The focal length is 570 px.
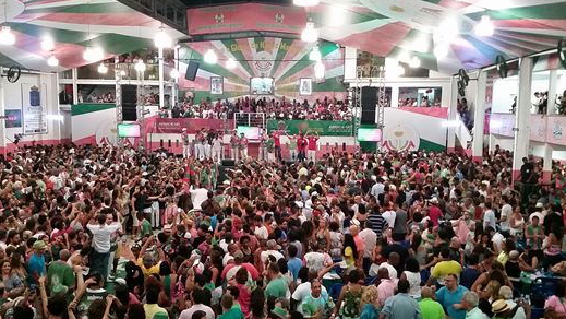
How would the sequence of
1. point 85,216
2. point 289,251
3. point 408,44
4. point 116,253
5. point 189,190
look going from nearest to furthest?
1. point 289,251
2. point 85,216
3. point 116,253
4. point 189,190
5. point 408,44

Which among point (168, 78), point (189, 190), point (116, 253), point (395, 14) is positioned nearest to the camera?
point (116, 253)

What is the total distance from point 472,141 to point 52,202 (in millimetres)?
15355

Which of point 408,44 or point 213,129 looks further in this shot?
point 213,129

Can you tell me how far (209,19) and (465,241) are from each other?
57.8 feet

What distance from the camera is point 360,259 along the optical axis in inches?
272

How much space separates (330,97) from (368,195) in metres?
18.4

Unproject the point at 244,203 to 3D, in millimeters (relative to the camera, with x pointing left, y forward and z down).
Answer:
(596, 8818, 690)

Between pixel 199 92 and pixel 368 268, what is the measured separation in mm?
24011

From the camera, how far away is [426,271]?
6.80m

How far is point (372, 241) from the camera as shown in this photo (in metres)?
7.38

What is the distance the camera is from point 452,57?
17923 millimetres

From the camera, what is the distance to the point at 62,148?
1999cm

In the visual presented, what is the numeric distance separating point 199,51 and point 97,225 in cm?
2306

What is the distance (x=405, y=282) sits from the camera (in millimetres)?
4967

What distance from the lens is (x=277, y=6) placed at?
75.5 feet

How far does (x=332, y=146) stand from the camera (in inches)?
900

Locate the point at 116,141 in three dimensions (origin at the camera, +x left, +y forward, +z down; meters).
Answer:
(7.43, 25.10, -0.80)

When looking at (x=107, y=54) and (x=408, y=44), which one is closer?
(x=408, y=44)

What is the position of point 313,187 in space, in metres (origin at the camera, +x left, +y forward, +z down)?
(-0.61, 11.40, 0.56)

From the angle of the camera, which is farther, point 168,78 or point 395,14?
point 168,78

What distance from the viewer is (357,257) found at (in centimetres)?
687

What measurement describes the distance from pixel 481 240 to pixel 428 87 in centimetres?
2219
